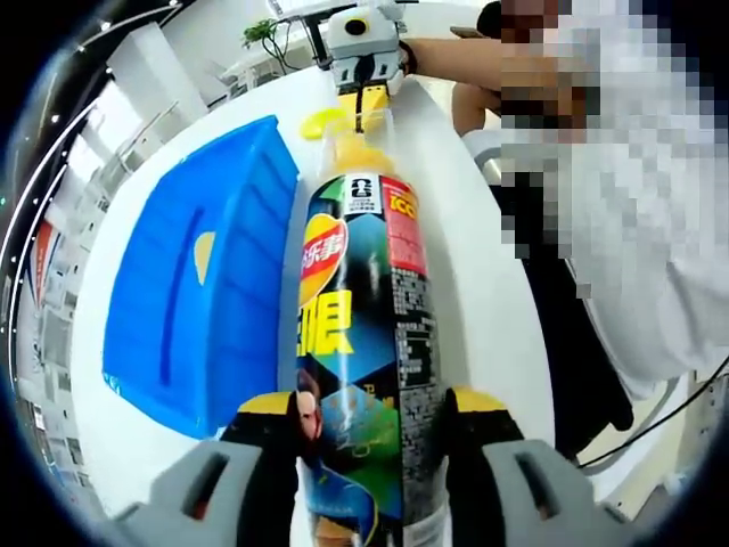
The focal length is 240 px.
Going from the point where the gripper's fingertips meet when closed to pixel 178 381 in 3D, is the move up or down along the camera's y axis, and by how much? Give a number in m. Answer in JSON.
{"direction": "down", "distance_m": 0.044}

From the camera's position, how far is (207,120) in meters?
0.42

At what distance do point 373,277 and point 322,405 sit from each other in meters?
0.05

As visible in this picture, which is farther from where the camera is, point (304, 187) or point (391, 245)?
point (304, 187)

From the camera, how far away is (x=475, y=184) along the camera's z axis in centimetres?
17.9

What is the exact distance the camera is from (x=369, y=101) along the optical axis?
174mm

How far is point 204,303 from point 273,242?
0.08 metres

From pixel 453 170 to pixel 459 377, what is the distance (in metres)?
0.17

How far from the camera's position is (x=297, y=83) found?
0.36 m

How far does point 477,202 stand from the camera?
0.17 meters

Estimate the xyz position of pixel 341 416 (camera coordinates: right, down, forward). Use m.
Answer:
(-0.011, 0.047, 0.072)

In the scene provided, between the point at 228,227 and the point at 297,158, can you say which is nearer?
the point at 228,227

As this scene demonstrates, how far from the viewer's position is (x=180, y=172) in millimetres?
177

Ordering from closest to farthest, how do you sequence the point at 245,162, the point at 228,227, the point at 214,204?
the point at 228,227 < the point at 245,162 < the point at 214,204

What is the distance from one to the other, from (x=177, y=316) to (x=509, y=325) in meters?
0.28

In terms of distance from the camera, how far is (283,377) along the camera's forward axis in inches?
5.62

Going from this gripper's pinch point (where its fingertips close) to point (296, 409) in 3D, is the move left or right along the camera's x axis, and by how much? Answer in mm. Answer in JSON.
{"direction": "left", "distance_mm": 29}

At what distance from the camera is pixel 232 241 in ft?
0.36

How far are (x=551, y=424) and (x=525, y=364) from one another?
0.05 m

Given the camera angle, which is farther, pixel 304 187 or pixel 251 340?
pixel 304 187

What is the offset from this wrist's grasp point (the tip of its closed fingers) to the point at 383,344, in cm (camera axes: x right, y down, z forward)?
(0.7, -2.5, -3.4)

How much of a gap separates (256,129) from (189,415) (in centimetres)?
25.4

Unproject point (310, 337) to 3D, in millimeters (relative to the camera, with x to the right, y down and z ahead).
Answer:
(-24, 23, 89)

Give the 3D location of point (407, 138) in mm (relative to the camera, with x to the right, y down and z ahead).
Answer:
(36, -143, 216)

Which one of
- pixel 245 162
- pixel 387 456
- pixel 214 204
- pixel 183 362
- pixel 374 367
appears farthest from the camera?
pixel 214 204

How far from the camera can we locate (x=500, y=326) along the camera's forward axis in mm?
133

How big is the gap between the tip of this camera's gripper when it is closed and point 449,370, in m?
0.05
